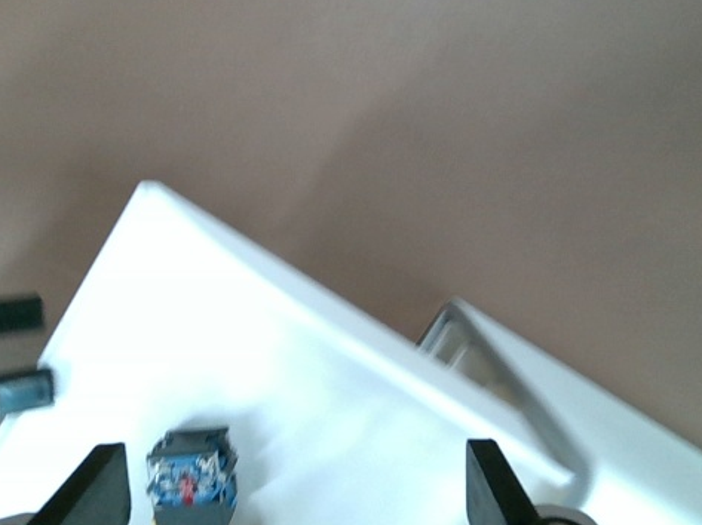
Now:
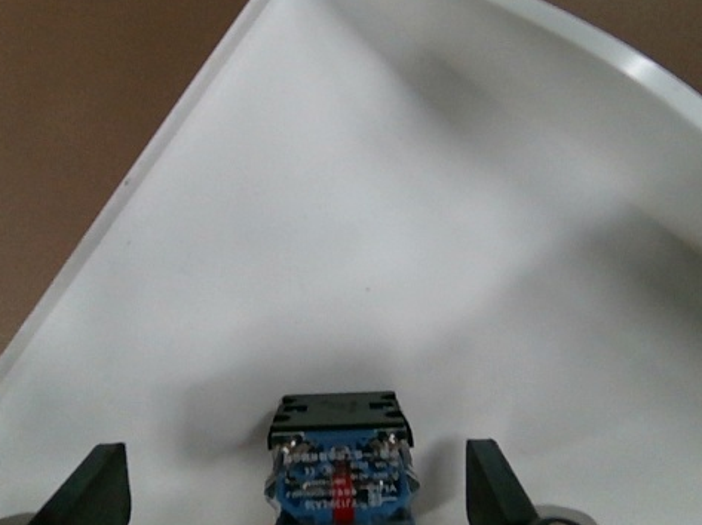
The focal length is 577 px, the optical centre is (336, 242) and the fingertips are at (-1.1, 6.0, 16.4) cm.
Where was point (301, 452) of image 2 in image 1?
[164, 467]
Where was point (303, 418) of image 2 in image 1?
[167, 448]
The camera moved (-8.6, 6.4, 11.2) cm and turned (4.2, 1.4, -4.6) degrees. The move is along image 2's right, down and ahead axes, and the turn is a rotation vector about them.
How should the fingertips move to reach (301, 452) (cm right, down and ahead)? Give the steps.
In image 1: (164, 467)
Lens distortion: small
Corrected for the turn = (164, 467) rotated by (-4.2, -1.4, 4.6) degrees = (123, 503)
Shift in x = 123 - 301 = -178 px
Pixels from centre = 123 - 336 = -213 px
Depth = (focal length * move right - pixels from centre * move ahead) / shift = (577 * (-8.6) - (-213) * 11.2) / (-178) = (-4962.2 - (-2385.6)) / (-178) = -2576.6 / (-178) = 14.5 cm
Right of the camera = (x - centre x) * depth / focal length = (301 - 336) * 14.5 / 577 = -0.9 cm
Down from the camera = (y - centre y) * depth / focal length = (452 - 242) * 14.5 / 577 = 5.3 cm
Offset = (right, down, depth) - fingertips = (-0.9, 5.3, 14.5) - (-1.1, 6.0, 16.4) = (0.2, -0.7, -1.9) cm
Between the fingers? yes
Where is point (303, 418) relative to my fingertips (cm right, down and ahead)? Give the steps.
In image 1: (167, 448)
Lens distortion: small
Corrected for the turn = (167, 448) rotated by (-4.2, -1.4, 4.6) degrees = (128, 483)
Shift in x = 128 - 303 = -175 px
Pixels from centre = 128 - 336 = -208 px
Depth = (focal length * move right - pixels from centre * move ahead) / shift = (577 * (-8.6) - (-208) * 11.2) / (-175) = (-4962.2 - (-2329.6)) / (-175) = -2632.6 / (-175) = 15.0 cm
Right of the camera = (x - centre x) * depth / focal length = (303 - 336) * 15.0 / 577 = -0.9 cm
Down from the camera = (y - centre y) * depth / focal length = (418 - 242) * 15.0 / 577 = 4.6 cm
Offset = (right, down, depth) - fingertips = (-0.9, 4.6, 15.0) - (-1.1, 6.0, 16.4) = (0.2, -1.4, -1.4) cm
Between the fingers? maybe
